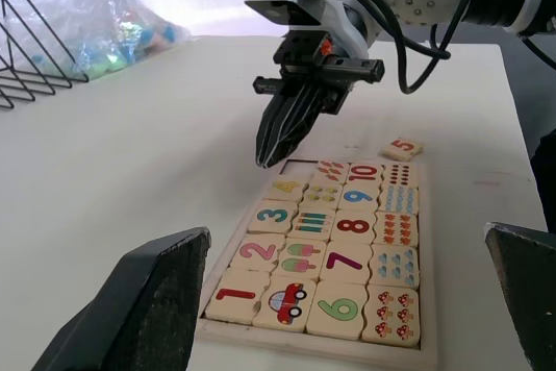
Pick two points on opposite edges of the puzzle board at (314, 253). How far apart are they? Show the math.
Real size: about 13.0 cm
Edge pixels: (228, 243), (432, 269)
Size in pixels = sqrt((432 - 228)^2 + (269 - 243)^2) = 206 px
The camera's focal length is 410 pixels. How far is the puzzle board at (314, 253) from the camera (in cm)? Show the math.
Depth = focal length * real size / size in pixels = 410 * 13.0 / 206 = 25.9 cm
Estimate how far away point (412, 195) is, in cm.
31.0
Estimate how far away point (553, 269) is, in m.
0.075
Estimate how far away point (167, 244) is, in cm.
7.9
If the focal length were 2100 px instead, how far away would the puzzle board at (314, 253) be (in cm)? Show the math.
Depth = focal length * real size / size in pixels = 2100 * 13.0 / 206 = 132.5 cm
